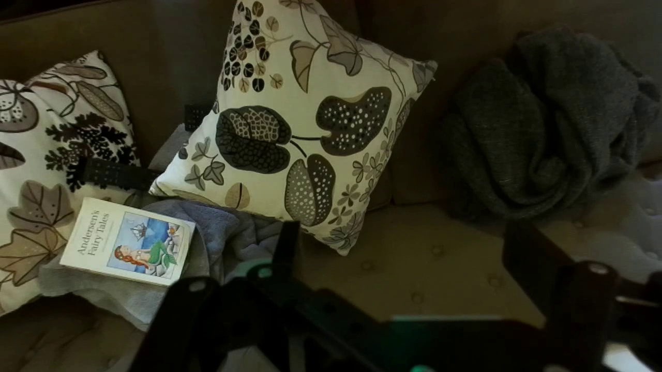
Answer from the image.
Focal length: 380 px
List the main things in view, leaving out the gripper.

Two patterned pillows, a book, grey fabric, a dark grey blanket, a sofa

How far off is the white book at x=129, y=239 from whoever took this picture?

The camera depth at the white book at x=129, y=239 is 27.7 in.

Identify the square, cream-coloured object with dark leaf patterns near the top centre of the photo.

It is a patterned throw pillow.

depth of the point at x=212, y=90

Relative to the camera, the point at x=212, y=90 sits at a depth of 30.4 in.

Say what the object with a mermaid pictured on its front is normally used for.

Reading stories

